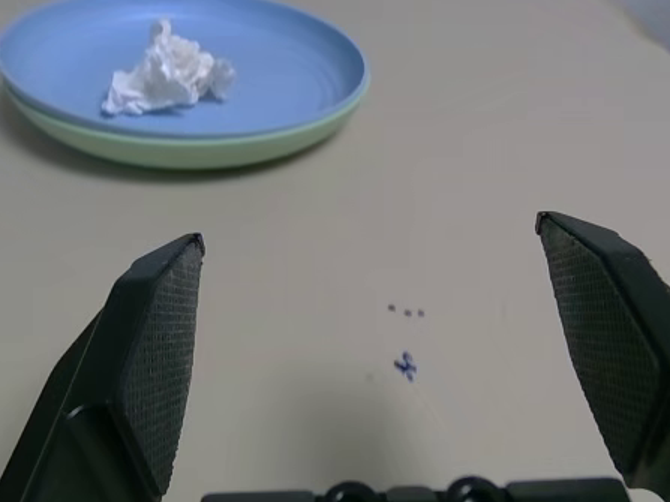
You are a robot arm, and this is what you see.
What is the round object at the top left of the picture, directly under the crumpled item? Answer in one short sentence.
It is a light-blue plate.
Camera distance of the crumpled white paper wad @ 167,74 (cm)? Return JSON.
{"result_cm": 30}
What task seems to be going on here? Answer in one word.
Cleaning
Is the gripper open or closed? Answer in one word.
Open
